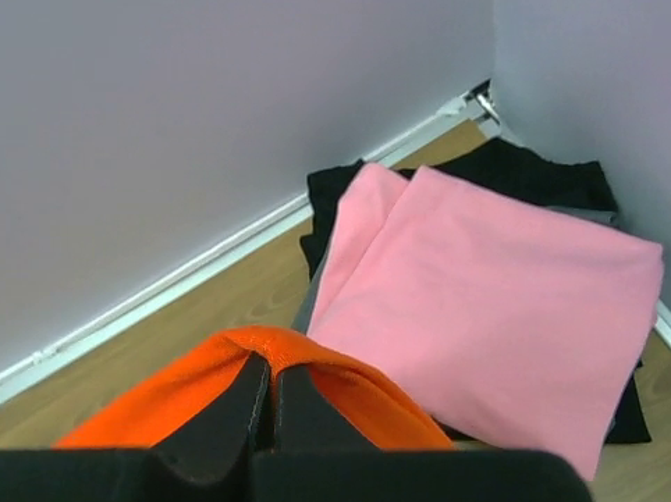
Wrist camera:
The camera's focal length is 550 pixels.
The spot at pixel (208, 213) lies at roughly 0.527 metres from the camera.
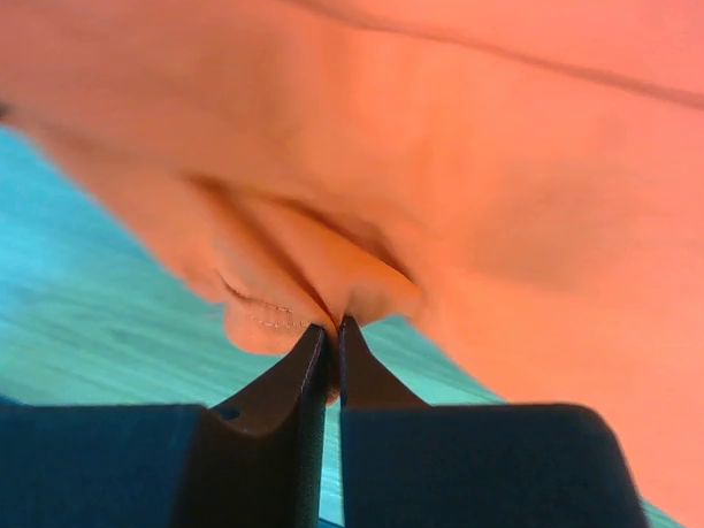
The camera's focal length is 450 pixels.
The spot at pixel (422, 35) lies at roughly 0.133 metres from the camera.
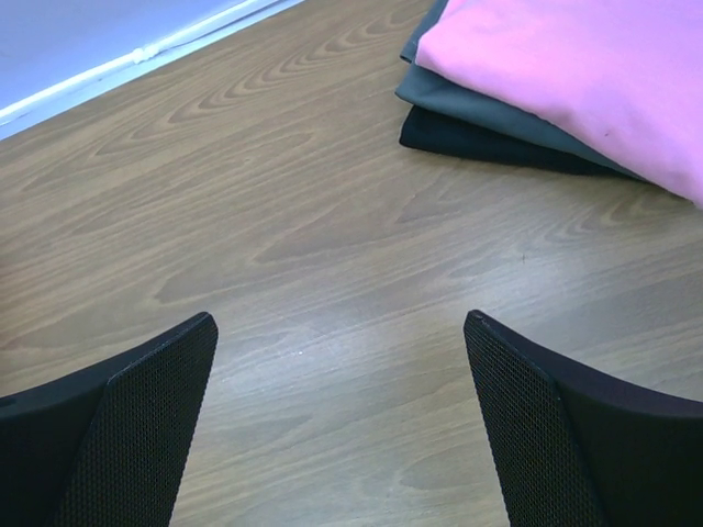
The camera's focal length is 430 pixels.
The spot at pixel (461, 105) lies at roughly 0.314 metres from the camera.
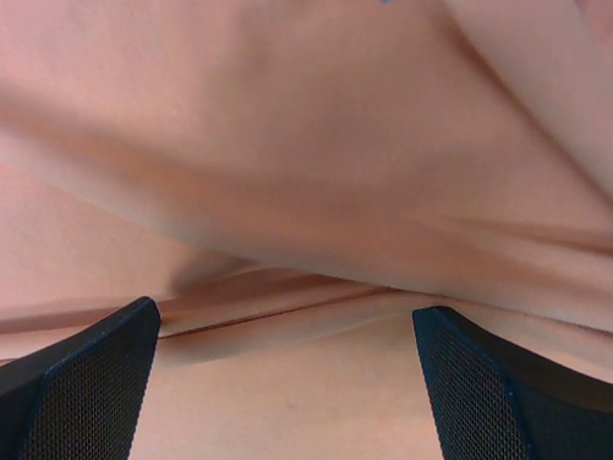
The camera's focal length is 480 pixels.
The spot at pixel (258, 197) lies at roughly 0.143 metres from the camera.
